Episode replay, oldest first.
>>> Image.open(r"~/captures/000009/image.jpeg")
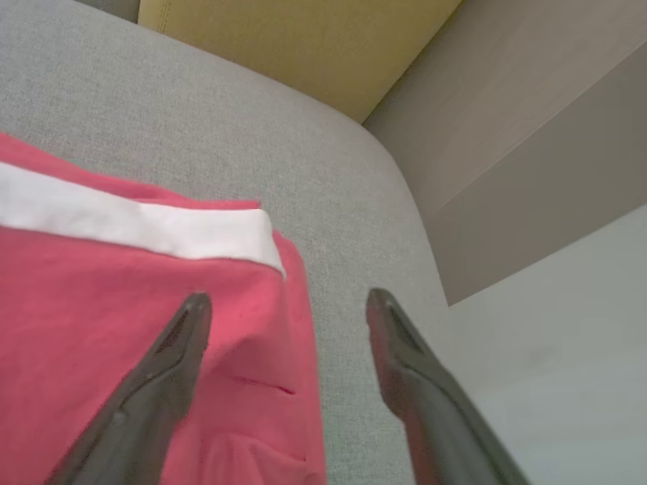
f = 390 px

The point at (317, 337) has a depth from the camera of 23 cm.
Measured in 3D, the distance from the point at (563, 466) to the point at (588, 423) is 7 cm.
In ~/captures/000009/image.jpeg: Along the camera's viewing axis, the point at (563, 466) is 51 cm out.
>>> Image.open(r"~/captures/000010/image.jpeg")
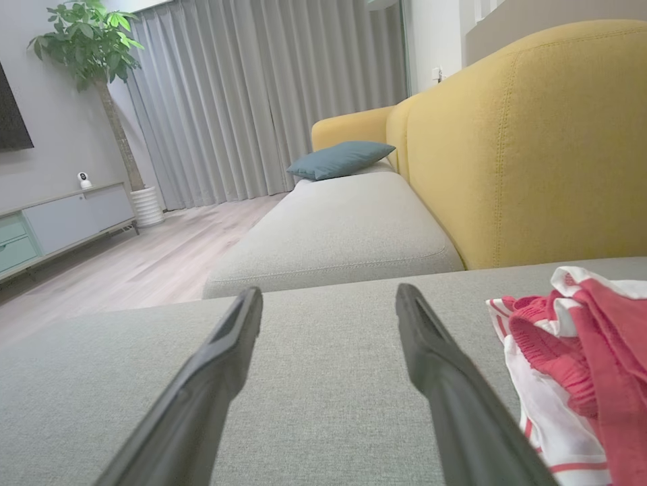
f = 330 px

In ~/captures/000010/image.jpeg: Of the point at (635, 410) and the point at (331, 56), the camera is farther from the point at (331, 56).
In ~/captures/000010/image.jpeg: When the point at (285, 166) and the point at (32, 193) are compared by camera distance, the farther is the point at (285, 166).
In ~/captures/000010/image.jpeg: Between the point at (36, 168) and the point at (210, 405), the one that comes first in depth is the point at (210, 405).
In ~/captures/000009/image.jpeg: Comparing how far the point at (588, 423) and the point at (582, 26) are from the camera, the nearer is the point at (582, 26).
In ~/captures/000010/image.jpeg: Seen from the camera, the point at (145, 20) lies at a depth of 353 cm.
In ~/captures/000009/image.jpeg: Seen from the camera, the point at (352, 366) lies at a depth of 23 cm.
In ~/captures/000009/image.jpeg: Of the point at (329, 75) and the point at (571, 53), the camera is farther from the point at (329, 75).
